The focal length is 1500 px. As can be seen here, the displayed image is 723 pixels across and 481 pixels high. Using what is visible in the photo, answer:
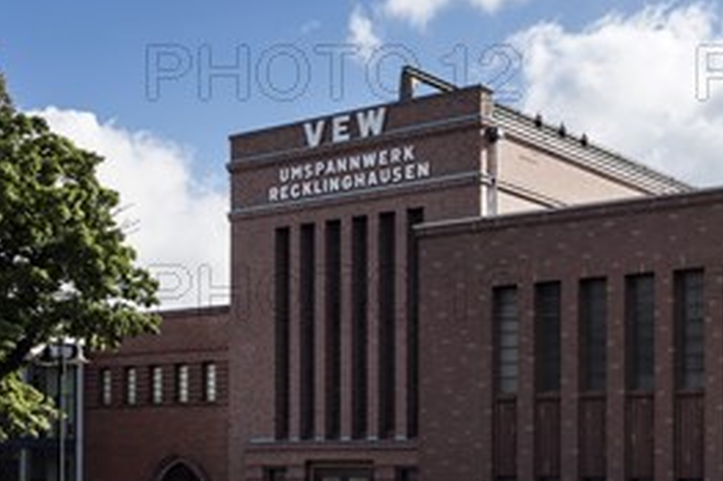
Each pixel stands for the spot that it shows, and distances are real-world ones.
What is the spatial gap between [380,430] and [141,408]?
15.0m

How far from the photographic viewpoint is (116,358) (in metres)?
60.7

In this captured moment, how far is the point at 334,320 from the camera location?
5013 centimetres

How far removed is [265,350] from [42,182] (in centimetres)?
1322

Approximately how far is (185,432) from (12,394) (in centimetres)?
1526

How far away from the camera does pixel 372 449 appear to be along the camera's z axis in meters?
47.7

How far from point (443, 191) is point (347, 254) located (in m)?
4.58

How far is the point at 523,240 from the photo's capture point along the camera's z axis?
40757mm

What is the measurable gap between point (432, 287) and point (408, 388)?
16.8ft

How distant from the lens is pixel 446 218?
4632 centimetres

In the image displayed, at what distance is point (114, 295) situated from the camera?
41250 millimetres

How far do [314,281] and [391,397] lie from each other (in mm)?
5050

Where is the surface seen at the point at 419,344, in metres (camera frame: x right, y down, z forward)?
(1.74, 3.11, 44.99)

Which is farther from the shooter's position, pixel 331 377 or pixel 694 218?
pixel 331 377

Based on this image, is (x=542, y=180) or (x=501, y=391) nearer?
(x=501, y=391)

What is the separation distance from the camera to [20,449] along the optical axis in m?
63.4

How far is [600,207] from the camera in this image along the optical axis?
3898cm

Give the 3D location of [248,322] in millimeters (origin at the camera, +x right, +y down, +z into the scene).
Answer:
(-3894, 2844, 52354)

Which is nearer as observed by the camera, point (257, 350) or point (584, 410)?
point (584, 410)

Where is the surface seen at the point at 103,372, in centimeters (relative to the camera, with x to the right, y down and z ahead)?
(-1046, 532, 6158)

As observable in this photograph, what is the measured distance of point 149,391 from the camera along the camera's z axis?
5950cm
